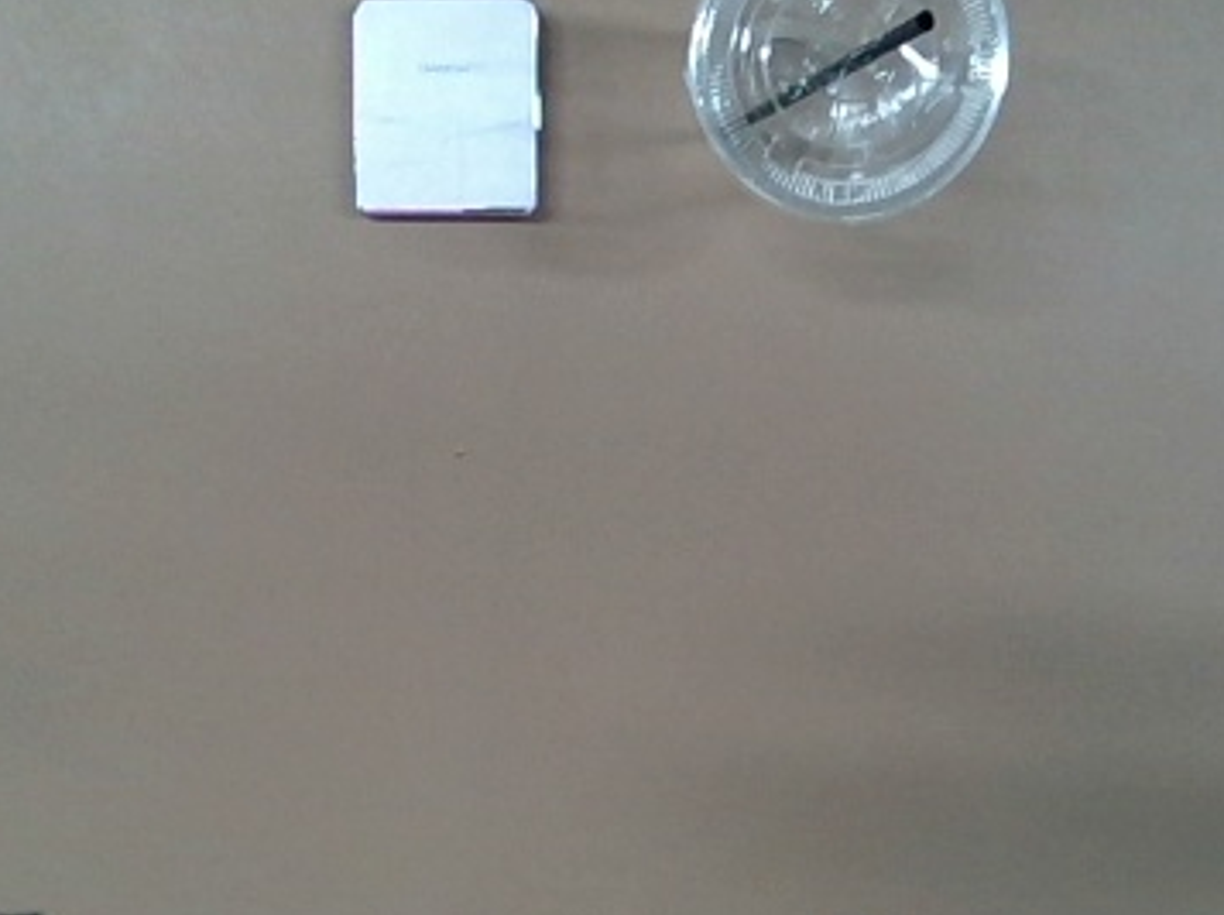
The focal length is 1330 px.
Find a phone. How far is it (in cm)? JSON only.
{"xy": [447, 104], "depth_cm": 53.9}
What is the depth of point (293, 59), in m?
0.553
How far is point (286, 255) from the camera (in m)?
0.565
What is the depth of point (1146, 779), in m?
0.590
